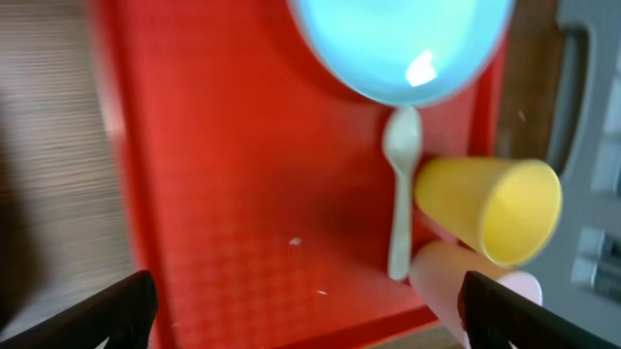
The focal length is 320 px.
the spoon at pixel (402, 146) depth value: 10.2 inches
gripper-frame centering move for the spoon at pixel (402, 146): 3.0 inches right and 0.8 inches down
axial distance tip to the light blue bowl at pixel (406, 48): 7.7 inches
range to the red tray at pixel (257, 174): 9.2 inches
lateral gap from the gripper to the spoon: 3.0 inches right
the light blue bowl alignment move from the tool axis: 3.0 inches right and 2.1 inches up
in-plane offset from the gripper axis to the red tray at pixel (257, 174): 1.5 inches left and 1.2 inches down
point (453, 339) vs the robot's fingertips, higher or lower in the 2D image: lower
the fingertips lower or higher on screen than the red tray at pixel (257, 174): lower
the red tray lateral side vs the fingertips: left
